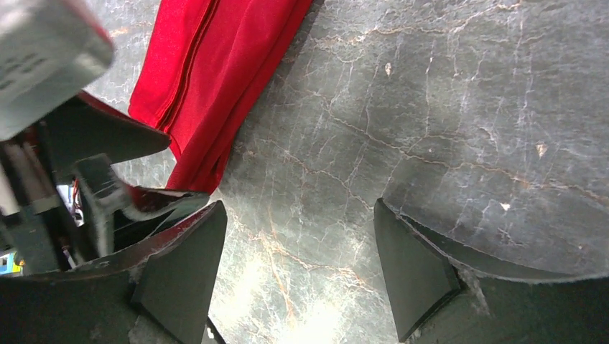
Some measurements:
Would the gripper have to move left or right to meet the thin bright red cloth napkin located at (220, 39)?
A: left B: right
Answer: A: left
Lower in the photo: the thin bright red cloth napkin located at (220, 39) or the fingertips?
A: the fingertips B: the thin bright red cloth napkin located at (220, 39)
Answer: A: the fingertips
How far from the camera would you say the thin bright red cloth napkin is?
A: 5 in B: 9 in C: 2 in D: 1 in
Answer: B: 9 in
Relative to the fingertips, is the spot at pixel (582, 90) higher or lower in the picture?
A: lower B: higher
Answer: B: higher
